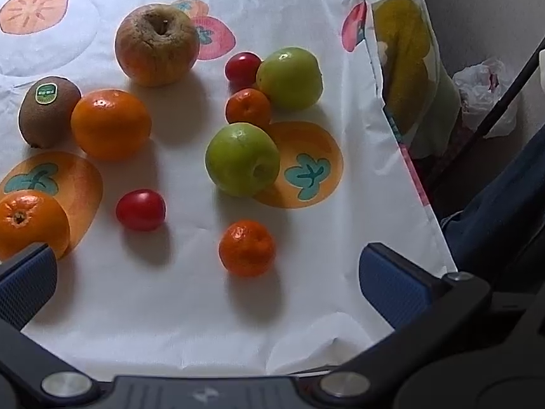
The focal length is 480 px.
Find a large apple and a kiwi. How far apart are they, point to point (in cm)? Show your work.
Large apple: pixel (157, 45), depth ≈ 37.3 cm
Kiwi: pixel (46, 111), depth ≈ 35.8 cm
Difference across the image ≈ 10.1 cm
Depth difference = 37.3 − 35.8 = 1.5 cm
Total distance = √(difference across the image² + depth difference²) = √(10.1² + 1.5²) = 10.2 cm
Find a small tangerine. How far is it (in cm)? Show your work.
Location: (249, 107)
Edges: (226, 103), (271, 110)
Size in pixels = √((271 − 226)² + (110 − 103)²) = 46 px
Physical size ≈ 3.6 cm
Depth = focal length × physical size / size in pixels = 480 × 3.6 / 46 = 37.6 cm
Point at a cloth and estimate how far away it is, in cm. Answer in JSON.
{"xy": [166, 303], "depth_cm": 30.4}
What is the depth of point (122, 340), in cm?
28.6
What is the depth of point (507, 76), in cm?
76.1
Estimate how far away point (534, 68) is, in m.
0.509
